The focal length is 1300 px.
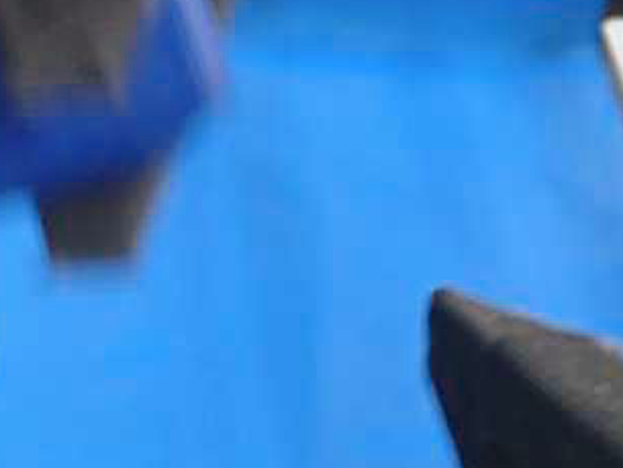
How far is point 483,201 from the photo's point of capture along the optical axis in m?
0.613

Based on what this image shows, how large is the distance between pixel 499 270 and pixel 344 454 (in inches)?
4.84

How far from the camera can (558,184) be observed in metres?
0.628

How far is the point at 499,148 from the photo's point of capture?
637 mm

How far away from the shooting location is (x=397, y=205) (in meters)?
0.601

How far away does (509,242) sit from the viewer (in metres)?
0.599

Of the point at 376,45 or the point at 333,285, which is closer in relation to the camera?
the point at 333,285

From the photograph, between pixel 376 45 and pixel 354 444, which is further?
pixel 376 45

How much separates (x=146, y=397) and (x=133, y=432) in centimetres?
1.7

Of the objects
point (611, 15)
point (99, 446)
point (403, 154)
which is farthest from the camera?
point (611, 15)

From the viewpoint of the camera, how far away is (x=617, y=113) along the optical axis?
668mm

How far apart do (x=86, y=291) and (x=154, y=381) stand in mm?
52

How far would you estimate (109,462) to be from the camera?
0.492 metres

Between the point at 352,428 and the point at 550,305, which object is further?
the point at 550,305

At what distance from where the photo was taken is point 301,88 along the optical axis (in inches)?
25.19

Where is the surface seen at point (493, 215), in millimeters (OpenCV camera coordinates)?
(83, -8, 608)

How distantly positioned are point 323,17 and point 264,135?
0.274ft

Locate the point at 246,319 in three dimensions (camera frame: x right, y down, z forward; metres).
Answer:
(-0.027, 0.036, 0.546)

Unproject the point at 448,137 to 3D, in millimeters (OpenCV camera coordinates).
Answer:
(65, -46, 636)

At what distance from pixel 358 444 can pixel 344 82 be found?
205mm

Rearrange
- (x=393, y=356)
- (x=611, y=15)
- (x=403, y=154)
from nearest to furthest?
(x=393, y=356), (x=403, y=154), (x=611, y=15)

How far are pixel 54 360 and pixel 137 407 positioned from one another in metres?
0.040

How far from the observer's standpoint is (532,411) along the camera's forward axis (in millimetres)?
127
